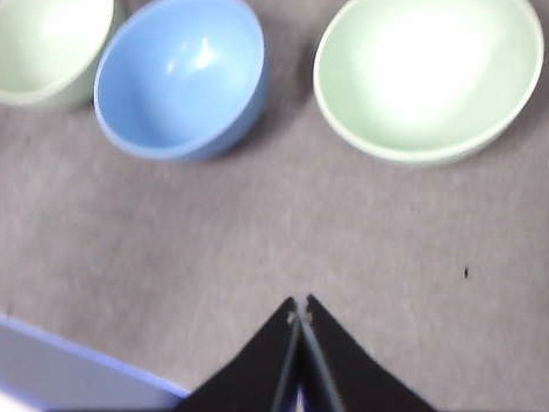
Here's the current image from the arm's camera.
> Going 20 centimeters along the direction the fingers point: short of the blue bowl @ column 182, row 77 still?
Yes.
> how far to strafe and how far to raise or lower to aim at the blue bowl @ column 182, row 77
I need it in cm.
9.8 centimeters left; 1.6 centimeters up.
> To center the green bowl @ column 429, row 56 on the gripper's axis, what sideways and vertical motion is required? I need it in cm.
9.3 centimeters right; 3.8 centimeters up.
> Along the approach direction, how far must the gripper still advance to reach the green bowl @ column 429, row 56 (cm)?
27.5 centimeters.
